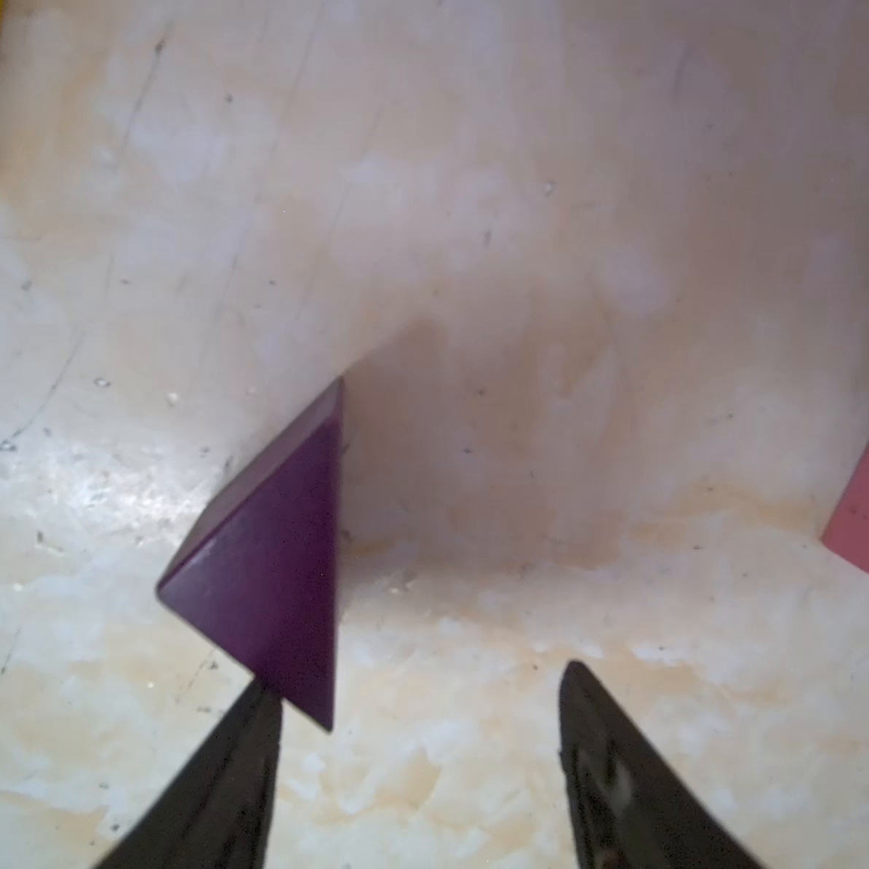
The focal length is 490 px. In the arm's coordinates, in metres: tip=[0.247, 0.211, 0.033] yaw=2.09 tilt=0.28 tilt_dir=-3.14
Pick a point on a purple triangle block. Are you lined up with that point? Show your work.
Purple triangle block: at (250, 573)
Going straight down, the gripper lands at: (395, 624)
Gap right in the picture: about -0.028 m
Gap up in the picture: about 0.028 m
Picture right, in the arm's axes = (cos(yaw), sin(yaw)) = (cos(2.09), sin(2.09)) = (-0.496, 0.868)
Picture up, in the arm's axes = (-sin(yaw), cos(yaw)) = (-0.868, -0.496)
Move = gap right * picture right + gap up * picture up = -0.028 * (-0.496, 0.868) + 0.028 * (-0.868, -0.496) = (-0.010, -0.038) m
New position = tip + move = (0.247, 0.211) + (-0.010, -0.038) = (0.237, 0.173) m
Distance to move = sqrt((-0.010)^2 + (-0.038)^2) = 0.039 m
Lined up (within 0.02 m)? 0.039 >= 0.02, so no
